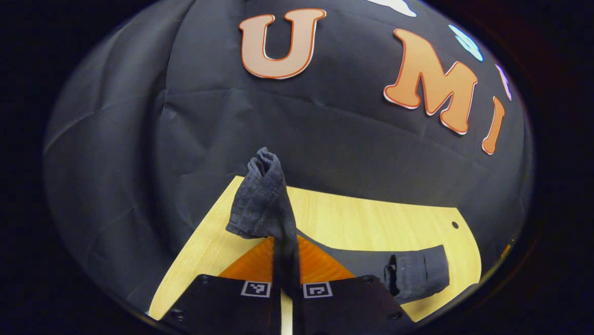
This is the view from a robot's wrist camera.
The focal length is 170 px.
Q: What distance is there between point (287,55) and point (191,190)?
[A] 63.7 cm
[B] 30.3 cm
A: A
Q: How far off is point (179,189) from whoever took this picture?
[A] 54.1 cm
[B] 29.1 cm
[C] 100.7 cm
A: A
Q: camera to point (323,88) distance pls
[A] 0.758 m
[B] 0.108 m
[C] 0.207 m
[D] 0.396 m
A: D
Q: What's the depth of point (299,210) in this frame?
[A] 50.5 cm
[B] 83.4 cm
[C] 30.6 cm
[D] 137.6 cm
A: A
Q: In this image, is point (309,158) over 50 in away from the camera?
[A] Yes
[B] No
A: B
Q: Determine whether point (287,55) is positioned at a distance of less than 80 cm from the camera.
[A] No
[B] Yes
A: B
